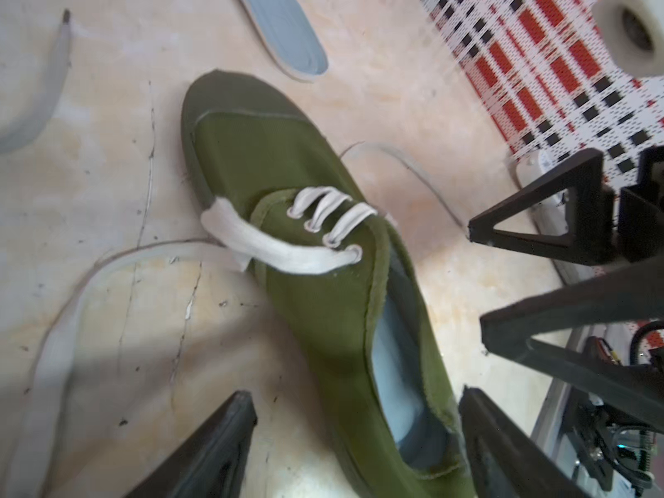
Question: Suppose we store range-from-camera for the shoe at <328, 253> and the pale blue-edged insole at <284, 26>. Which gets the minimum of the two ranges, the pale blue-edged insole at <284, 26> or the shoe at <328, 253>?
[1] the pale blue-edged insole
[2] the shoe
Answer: [2]

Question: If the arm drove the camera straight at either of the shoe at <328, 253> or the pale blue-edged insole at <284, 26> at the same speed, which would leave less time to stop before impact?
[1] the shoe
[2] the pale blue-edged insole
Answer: [1]

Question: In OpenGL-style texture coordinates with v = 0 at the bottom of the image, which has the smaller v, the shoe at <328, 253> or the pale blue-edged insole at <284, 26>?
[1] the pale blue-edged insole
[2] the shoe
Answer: [2]

